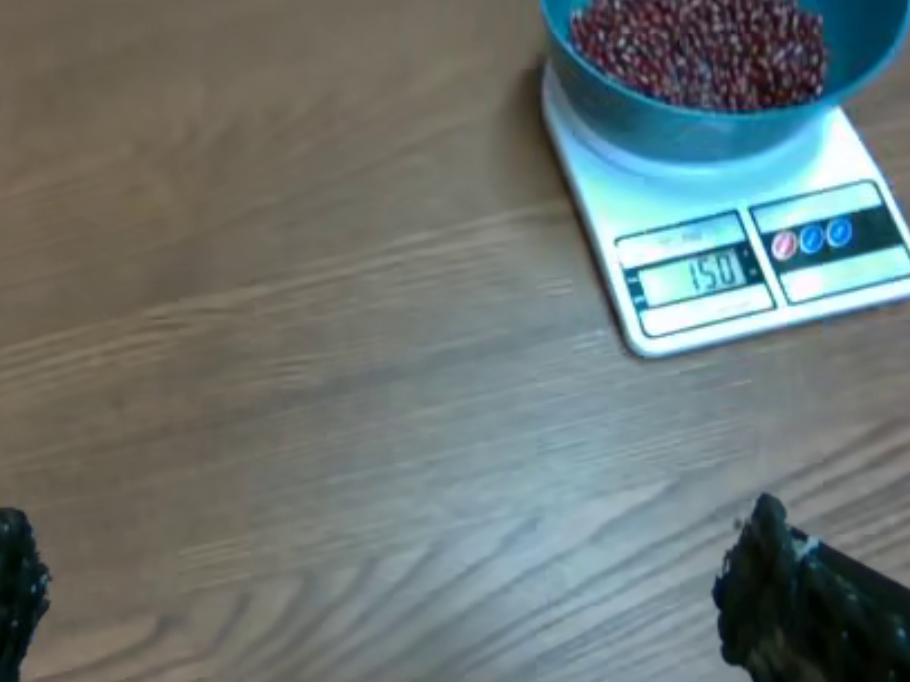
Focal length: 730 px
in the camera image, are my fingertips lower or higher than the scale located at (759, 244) lower
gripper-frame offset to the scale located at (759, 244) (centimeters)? 18.5 cm to the right, 6.7 cm down, 27.2 cm forward
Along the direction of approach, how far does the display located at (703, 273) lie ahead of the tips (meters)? approx. 0.264 m
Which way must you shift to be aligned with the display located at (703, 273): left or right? right
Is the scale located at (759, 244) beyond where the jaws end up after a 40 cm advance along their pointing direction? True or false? false
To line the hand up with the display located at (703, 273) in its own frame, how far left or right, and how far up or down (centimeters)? 15.6 cm to the right, 8.0 cm down
